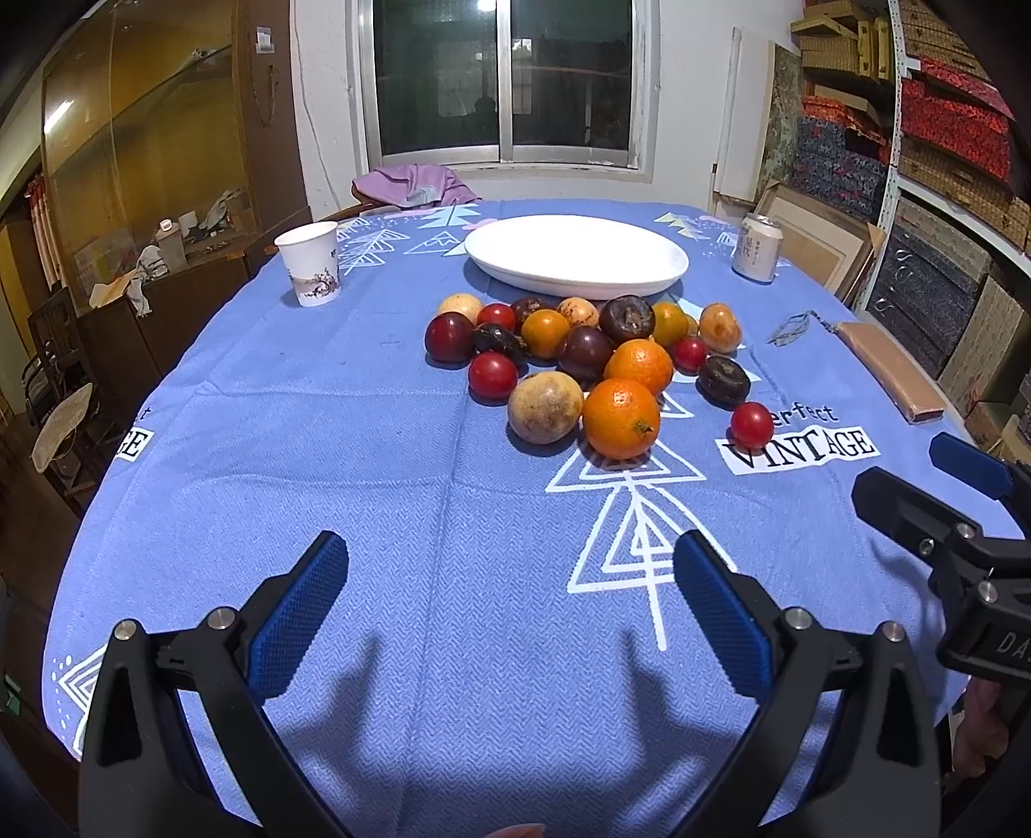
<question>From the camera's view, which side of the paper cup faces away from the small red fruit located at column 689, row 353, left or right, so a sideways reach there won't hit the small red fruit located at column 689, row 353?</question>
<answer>Left.</answer>
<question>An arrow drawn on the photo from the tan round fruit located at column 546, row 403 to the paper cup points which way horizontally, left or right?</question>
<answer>Left.</answer>
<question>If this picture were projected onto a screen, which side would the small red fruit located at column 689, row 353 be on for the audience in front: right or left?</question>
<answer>Right.</answer>
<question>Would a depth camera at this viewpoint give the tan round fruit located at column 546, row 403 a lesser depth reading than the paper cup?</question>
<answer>Yes.</answer>
